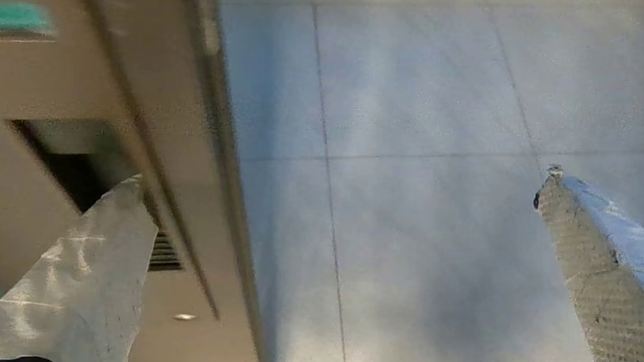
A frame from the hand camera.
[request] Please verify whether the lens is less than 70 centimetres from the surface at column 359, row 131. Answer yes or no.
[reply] No.
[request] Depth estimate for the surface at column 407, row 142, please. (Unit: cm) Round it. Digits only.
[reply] 142
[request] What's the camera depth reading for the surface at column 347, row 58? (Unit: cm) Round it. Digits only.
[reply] 155
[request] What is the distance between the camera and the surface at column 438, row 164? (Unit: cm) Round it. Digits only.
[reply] 140
